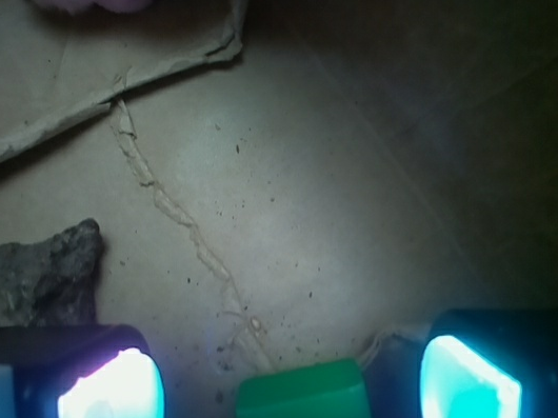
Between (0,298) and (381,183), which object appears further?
(381,183)

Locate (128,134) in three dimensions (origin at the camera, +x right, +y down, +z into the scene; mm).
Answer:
(-48, -24, 111)

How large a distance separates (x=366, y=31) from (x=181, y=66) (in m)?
0.061

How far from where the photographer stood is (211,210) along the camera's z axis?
0.366ft

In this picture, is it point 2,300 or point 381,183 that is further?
point 381,183

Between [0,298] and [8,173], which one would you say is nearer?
[0,298]

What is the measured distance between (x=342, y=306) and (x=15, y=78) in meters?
0.132

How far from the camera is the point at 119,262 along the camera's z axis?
0.104 meters

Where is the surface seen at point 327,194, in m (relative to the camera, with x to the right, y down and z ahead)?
(0.016, -0.005, 0.115)

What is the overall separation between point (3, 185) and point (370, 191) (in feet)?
0.383

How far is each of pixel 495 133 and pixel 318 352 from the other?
85 mm

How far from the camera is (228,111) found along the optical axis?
117mm

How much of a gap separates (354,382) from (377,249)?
0.044m

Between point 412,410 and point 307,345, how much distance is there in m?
0.037

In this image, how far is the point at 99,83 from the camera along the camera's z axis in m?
0.111

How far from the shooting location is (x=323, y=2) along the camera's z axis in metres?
0.114

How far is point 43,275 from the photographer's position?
0.270ft

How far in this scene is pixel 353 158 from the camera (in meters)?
0.116

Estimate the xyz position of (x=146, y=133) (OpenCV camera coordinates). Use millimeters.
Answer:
(-43, -25, 113)

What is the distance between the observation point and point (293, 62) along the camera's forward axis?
0.392 ft

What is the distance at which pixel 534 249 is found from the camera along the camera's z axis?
104 mm
